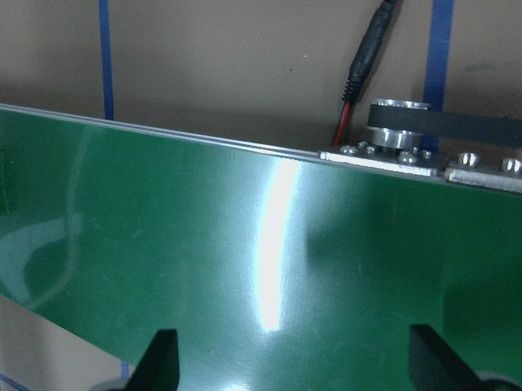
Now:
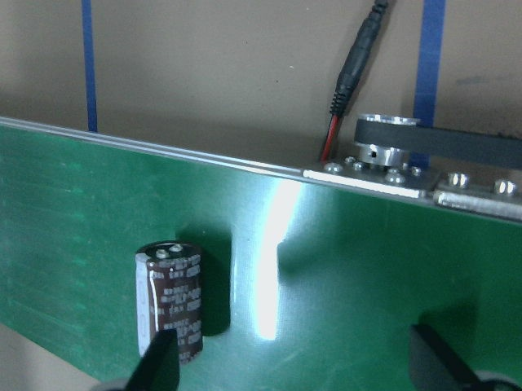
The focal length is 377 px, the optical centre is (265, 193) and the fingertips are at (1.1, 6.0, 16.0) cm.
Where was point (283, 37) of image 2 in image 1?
[297, 27]
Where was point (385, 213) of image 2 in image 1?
[398, 192]
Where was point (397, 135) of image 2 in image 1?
[409, 119]
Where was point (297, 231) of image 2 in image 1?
[313, 212]
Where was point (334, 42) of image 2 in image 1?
[347, 32]
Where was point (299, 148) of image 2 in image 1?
[313, 134]
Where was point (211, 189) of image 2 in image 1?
[227, 172]
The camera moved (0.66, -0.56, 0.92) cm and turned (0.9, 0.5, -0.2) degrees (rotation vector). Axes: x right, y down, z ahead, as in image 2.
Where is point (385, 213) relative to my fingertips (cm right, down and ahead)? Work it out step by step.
In image 1: (398, 192)
Lens distortion: small
Without the rotation = (398, 192) rotated by (-0.9, -0.5, 0.2) degrees = (394, 198)
Shift in y = 198 - 213 = -15 px
Pixels from centre = 198 - 193 = 5 px
Depth = (focal length · move down - pixels from centre · move ahead) / shift = (377 · (-0.56) - 5 · 0.92) / (-15) = (-211.12 - 4.6) / (-15) = -215.72 / (-15) = 14.4 cm
Right of the camera = (x - centre x) · depth / focal length = (385 - 265) · 14.4 / 377 = 4.6 cm
Down from the camera = (y - centre y) · depth / focal length = (213 - 193) · 14.4 / 377 = 0.8 cm
From the fingertips = (right, down, depth) - fingertips = (4.6, 0.8, 14.4) - (1.1, 6.0, 16.0) = (3.5, -5.2, -1.6) cm
Would closing now pinch that exact spot? no
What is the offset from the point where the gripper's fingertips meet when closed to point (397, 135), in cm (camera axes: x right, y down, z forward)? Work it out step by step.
In image 1: (409, 119)
Lens distortion: small
Without the rotation = (409, 119) rotated by (-0.9, -0.5, 0.2) degrees = (405, 126)
Shift in y = 126 - 135 = -9 px, too small to triangulate
Depth ≈ 15.5 cm
Right of the camera = (x - centre x) · depth / focal length = (397 - 265) · 15.5 / 377 = 5.4 cm
Down from the camera = (y - centre y) · depth / focal length = (135 - 193) · 15.5 / 377 = -2.4 cm
From the fingertips = (right, down, depth) - fingertips = (5.4, -2.4, 15.5) - (1.1, 6.0, 16.0) = (4.3, -8.4, -0.5) cm
Would closing now pinch that exact spot? no
